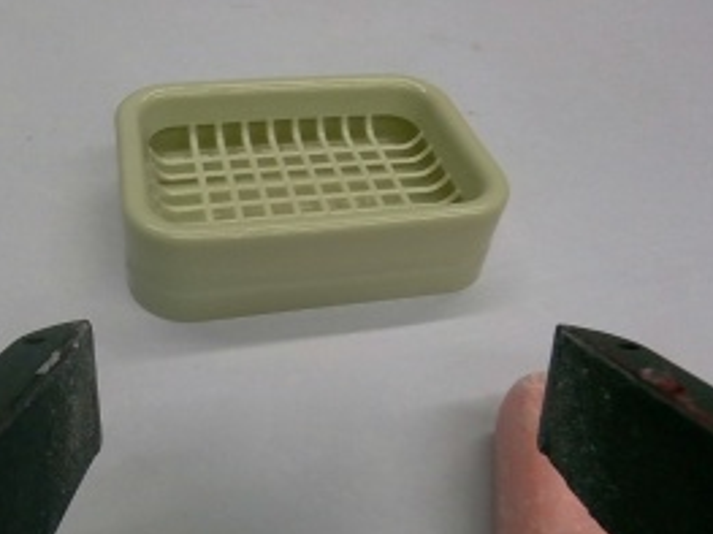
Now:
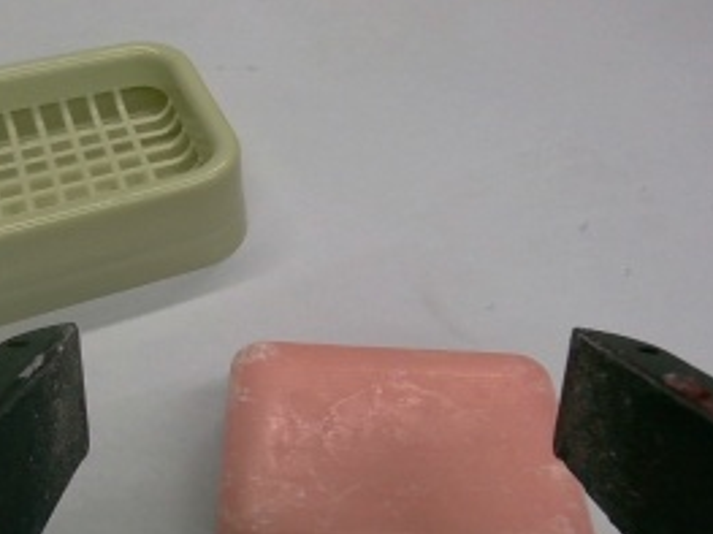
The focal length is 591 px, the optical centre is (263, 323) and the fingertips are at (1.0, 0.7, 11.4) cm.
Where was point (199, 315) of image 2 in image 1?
[442, 338]
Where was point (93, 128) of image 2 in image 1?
[345, 147]
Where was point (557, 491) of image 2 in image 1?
out of view
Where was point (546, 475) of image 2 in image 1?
out of view
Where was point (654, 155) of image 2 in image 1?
out of view
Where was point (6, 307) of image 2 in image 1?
[266, 298]
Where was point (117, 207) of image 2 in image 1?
[386, 225]
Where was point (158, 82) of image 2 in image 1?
[411, 115]
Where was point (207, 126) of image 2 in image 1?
[473, 165]
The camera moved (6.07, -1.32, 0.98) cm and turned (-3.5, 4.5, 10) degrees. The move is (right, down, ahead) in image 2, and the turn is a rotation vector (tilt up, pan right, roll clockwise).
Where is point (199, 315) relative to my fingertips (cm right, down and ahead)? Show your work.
In image 1: (442, 338)
Lens distortion: small
Without the rotation = (442, 338) rotated by (3.5, -4.5, -10) degrees = (390, 275)
Disparity in x = 390 - 199 = 191 px
Pixels from centre = 390 - 263 = 127 px
Depth = (focal length * move right - pixels from centre * move ahead) / disparity = (591 * 6.07 - 127 * 0.98) / 191 = (3587.37 - 124.46) / 191 = 3462.91 / 191 = 18.1 cm
Right of the camera = (x - centre x) * depth / focal length = (199 - 263) * 18.1 / 591 = -2.0 cm
Down from the camera = (y - centre y) * depth / focal length = (315 - 323) * 18.1 / 591 = -0.2 cm
From the fingertips = (right, down, depth) - fingertips = (-2.0, -0.2, 18.1) - (1.0, 0.7, 11.4) = (-3.0, -0.9, 6.7) cm
Between the fingers? no
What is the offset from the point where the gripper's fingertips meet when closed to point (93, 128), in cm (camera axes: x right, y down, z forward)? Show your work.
In image 1: (345, 147)
Lens distortion: small
Without the rotation = (345, 147) rotated by (3.5, -4.5, -10) degrees = (264, 100)
Disparity in x = 264 - 93 = 171 px
Pixels from centre = 264 - 263 = 1 px
Depth = (focal length * move right - pixels from centre * move ahead) / disparity = (591 * 6.07 - 1 * 0.98) / 171 = (3587.37 - 0.98) / 171 = 3586.39 / 171 = 21.0 cm
Right of the camera = (x - centre x) * depth / focal length = (93 - 263) * 21.0 / 591 = -6.0 cm
Down from the camera = (y - centre y) * depth / focal length = (128 - 323) * 21.0 / 591 = -6.9 cm
From the fingertips = (right, down, depth) - fingertips = (-6.0, -6.9, 21.0) - (1.0, 0.7, 11.4) = (-7.0, -7.6, 9.6) cm
Between the fingers? no
